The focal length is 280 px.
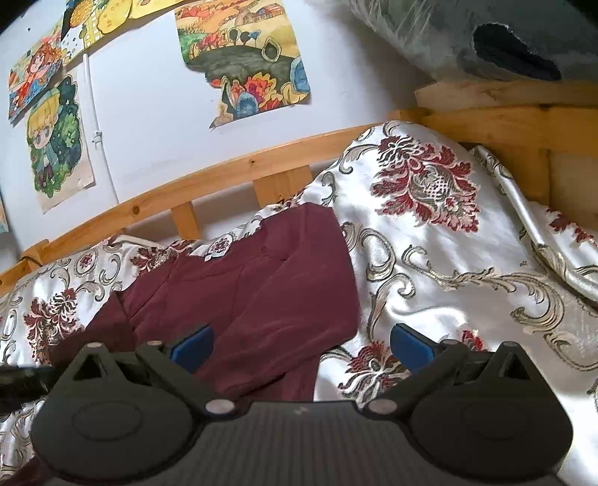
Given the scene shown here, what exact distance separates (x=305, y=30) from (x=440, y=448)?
0.71 m

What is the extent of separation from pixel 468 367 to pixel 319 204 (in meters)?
0.34

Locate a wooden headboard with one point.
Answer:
(523, 120)

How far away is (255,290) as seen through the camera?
32.7cm

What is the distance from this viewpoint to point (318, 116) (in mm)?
557

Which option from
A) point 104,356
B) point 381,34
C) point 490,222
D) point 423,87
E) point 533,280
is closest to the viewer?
point 104,356

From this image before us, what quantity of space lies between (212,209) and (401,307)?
1.519 feet

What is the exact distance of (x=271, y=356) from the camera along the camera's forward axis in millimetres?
239

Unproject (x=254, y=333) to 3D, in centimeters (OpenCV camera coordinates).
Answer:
(-4.9, 7.2, 26.8)

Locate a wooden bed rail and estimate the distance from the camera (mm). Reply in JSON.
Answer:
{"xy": [239, 168], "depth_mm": 523}

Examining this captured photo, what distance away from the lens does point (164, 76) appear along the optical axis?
0.48m

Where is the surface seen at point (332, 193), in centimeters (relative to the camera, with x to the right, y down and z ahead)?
(4.4, -10.4, 41.7)

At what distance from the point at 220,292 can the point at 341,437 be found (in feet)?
1.06

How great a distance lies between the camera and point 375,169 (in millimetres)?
364

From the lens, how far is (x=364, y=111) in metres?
0.56

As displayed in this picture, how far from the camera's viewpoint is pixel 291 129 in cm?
56.4

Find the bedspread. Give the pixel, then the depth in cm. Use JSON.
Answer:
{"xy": [449, 269], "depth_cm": 25.0}

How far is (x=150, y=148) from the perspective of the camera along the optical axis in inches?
21.51

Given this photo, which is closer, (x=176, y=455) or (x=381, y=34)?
(x=176, y=455)

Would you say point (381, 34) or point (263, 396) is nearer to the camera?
point (263, 396)
